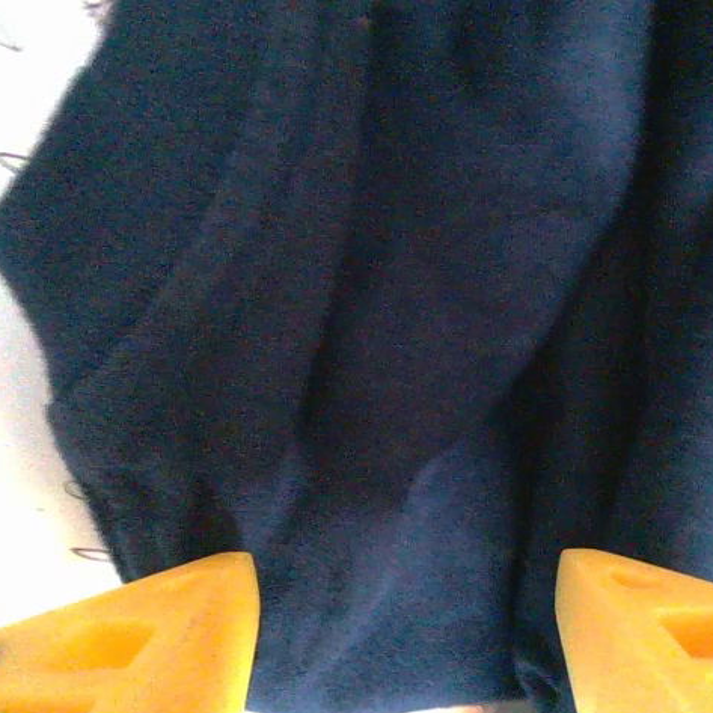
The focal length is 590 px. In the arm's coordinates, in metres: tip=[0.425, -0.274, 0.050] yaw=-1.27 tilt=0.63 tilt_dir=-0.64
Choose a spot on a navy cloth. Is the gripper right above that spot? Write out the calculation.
Navy cloth: pixel (416, 300)
Spot straight below the gripper: (368, 547)
Gap right in the picture: about 0.009 m
Gap up in the picture: about 0.044 m
Picture right, in the arm's axes = (cos(yaw), sin(yaw)) = (cos(-1.27), sin(-1.27)) = (0.296, -0.955)
Picture up, in the arm's axes = (-sin(yaw), cos(yaw)) = (0.955, 0.296)
Move = gap right * picture right + gap up * picture up = 0.009 * (0.296, -0.955) + 0.044 * (0.955, 0.296) = (0.045, 0.004) m
Target = tip + move = (0.425, -0.274) + (0.045, 0.004) = (0.470, -0.270) m
Length of the move = sqrt(0.045^2 + 0.004^2) = 0.045 m
Lined up (within 0.02 m)? 0.045 >= 0.02, so no
